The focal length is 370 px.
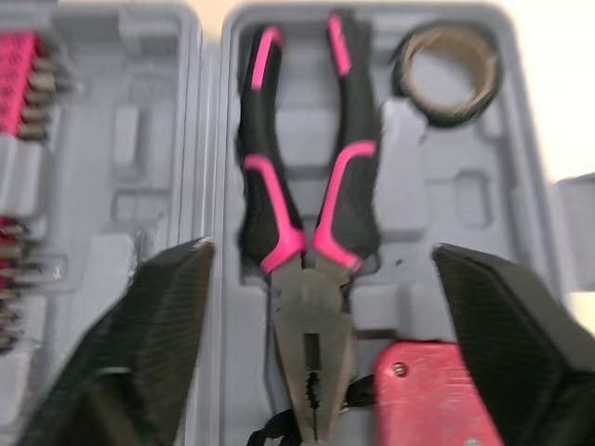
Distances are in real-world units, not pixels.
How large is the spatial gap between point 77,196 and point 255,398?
100 millimetres

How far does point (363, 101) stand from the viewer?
13.2cm

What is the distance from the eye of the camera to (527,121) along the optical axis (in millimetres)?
136

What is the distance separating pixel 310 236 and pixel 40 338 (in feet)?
0.330

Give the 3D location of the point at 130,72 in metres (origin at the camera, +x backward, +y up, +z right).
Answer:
(-0.151, 0.065, -0.070)

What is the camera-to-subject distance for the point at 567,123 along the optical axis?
6.17 inches

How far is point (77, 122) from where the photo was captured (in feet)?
0.483

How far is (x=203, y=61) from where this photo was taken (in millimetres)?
141

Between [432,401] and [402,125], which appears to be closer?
[432,401]

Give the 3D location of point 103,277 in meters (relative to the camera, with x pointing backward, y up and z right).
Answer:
(-0.121, -0.017, -0.065)

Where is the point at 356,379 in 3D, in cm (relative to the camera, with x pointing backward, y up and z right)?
(-12.4, -5.3, 2.0)

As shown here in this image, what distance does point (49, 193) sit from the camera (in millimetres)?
138

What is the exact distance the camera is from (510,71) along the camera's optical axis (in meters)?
0.142

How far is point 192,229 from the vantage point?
12.5 cm

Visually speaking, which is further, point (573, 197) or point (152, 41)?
point (152, 41)

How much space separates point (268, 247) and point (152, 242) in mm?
41

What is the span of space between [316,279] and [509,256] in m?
0.073

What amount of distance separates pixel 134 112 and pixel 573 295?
172 mm

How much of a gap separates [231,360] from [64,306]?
0.205 feet

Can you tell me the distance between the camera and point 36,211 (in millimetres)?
134
